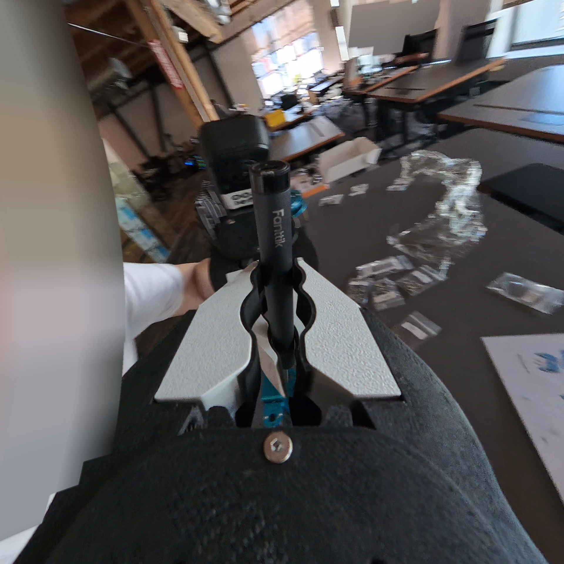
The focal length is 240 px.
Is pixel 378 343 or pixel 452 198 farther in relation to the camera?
pixel 452 198

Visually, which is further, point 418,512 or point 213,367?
point 213,367

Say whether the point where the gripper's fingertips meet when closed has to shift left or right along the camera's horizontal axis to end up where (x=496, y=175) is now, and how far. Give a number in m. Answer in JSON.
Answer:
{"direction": "right", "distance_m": 0.432}

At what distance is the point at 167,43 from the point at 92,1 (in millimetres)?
2528

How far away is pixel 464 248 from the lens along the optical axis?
37.7 centimetres

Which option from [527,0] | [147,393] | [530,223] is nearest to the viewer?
[147,393]

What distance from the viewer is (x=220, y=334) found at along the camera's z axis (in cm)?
8.3

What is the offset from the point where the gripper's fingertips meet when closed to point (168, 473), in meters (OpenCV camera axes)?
(-0.021, 0.051, -0.107)

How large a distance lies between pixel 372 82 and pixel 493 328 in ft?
14.149

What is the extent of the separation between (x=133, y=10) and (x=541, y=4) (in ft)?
15.856

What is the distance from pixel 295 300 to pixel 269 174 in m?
0.087

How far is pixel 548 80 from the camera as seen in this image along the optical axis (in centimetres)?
154.0

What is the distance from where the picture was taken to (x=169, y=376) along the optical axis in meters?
0.069

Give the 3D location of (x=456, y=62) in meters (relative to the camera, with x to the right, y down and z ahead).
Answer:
(1.798, -2.254, 2.432)

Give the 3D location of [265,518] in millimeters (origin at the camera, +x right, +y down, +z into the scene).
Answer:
(-3, 41, 41)

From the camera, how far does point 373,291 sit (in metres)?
0.386

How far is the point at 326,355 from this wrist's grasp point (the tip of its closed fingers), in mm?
88

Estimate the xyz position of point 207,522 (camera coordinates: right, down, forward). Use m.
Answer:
(-0.013, 0.041, 0.041)

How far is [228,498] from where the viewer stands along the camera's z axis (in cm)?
4.3

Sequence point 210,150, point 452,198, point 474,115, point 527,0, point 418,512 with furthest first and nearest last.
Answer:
1. point 527,0
2. point 474,115
3. point 452,198
4. point 210,150
5. point 418,512

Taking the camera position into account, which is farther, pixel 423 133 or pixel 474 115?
pixel 423 133

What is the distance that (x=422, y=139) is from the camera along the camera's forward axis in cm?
296.7

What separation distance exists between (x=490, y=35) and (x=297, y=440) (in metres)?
3.616

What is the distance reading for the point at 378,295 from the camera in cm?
37.5

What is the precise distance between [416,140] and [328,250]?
11.284ft

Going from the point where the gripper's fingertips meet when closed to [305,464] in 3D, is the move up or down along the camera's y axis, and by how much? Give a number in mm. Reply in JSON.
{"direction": "down", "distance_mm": 50}

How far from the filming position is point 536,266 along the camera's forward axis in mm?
314
